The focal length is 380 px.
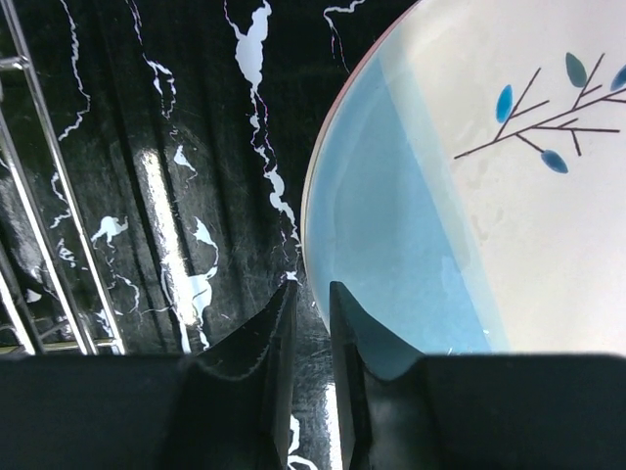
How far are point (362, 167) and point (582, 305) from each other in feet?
0.39

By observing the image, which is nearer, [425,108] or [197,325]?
[425,108]

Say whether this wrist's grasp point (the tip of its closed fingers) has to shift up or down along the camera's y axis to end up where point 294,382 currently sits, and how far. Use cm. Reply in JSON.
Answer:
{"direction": "down", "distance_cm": 5.7}

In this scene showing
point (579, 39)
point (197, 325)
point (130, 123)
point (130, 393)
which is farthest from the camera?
point (197, 325)

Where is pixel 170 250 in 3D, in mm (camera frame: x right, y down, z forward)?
(-67, 5, 176)

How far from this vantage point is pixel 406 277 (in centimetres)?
16.8

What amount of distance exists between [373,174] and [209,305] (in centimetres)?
10.0

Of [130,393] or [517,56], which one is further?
[517,56]

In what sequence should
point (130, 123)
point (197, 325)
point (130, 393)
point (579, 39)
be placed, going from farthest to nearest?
point (197, 325) → point (130, 123) → point (579, 39) → point (130, 393)

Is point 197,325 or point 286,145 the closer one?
point 286,145

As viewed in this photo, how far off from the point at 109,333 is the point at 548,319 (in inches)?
8.34

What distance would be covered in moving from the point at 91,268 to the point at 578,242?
0.720 ft

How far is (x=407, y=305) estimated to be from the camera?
17.2 centimetres

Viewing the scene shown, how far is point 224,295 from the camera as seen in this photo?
0.606 feet

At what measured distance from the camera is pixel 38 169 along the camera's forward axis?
6.39 inches

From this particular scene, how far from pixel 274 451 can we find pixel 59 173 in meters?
0.15

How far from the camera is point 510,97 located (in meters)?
0.14

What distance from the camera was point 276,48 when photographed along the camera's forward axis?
14.8 cm

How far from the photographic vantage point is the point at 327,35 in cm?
14.7

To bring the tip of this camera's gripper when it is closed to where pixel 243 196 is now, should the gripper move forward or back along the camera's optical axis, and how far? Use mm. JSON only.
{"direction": "forward", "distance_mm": 19}

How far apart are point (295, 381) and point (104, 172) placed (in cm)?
13.7

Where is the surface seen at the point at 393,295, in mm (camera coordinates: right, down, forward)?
(34, 25, 170)

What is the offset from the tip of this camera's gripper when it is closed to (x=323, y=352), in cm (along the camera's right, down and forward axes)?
(0.5, 3.9, 4.8)

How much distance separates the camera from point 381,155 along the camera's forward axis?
152 millimetres

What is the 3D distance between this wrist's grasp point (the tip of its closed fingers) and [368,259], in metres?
0.03

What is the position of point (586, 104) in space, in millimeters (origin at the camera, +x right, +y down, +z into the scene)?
(102, -51, 143)

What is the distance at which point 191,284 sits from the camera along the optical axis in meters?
0.18
